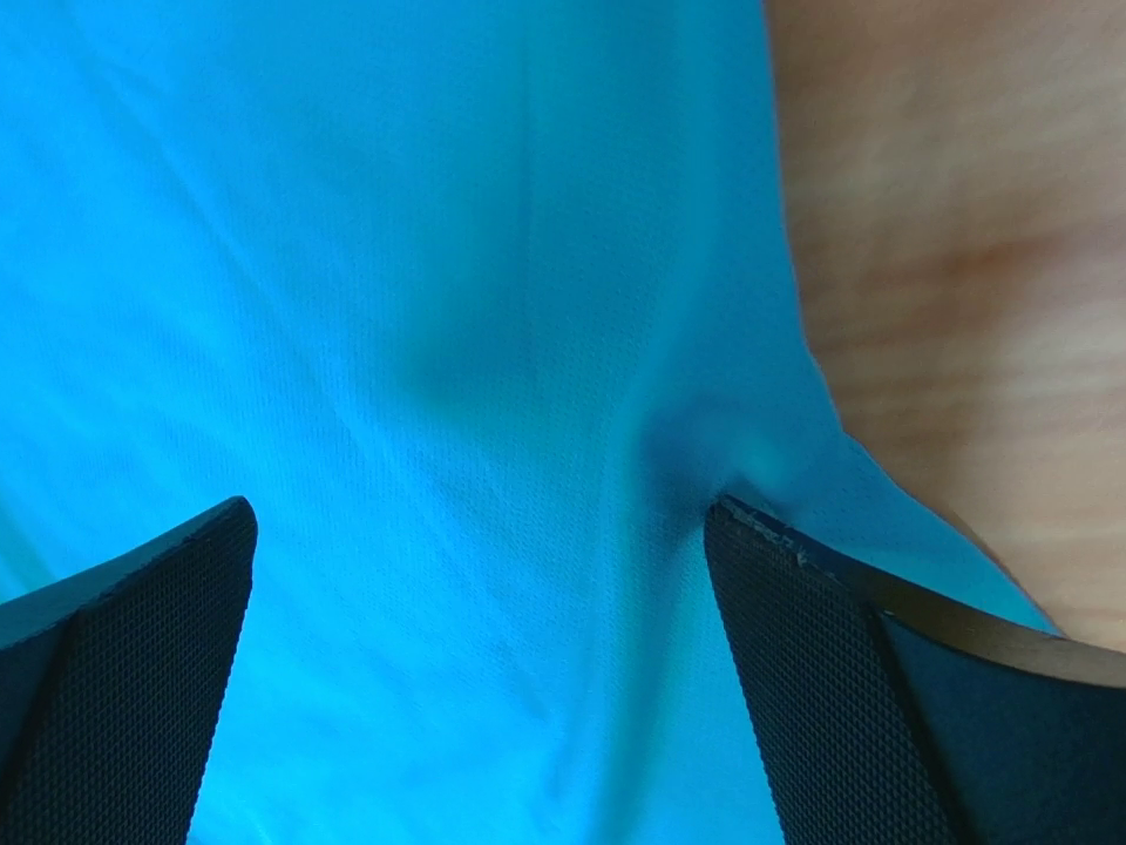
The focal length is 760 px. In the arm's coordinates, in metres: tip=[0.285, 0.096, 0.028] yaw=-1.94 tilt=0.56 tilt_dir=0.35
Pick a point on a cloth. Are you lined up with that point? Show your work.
Cloth: at (324, 256)
Spot straight below the gripper: (514, 470)
Gap right in the image: about -0.042 m
Gap up in the image: about 0.043 m
Image right, in the arm's axes = (cos(yaw), sin(yaw)) = (cos(-1.94), sin(-1.94)) = (-0.361, -0.933)
Image up, in the arm's axes = (-sin(yaw), cos(yaw)) = (0.933, -0.361)
Move = gap right * image right + gap up * image up = -0.042 * (-0.361, -0.933) + 0.043 * (0.933, -0.361) = (0.055, 0.024) m
Target = tip + move = (0.285, 0.096) + (0.055, 0.024) = (0.340, 0.120) m
Distance to move = sqrt(0.055^2 + 0.024^2) = 0.060 m
Lined up (within 0.02 m)? 0.060 >= 0.02, so no
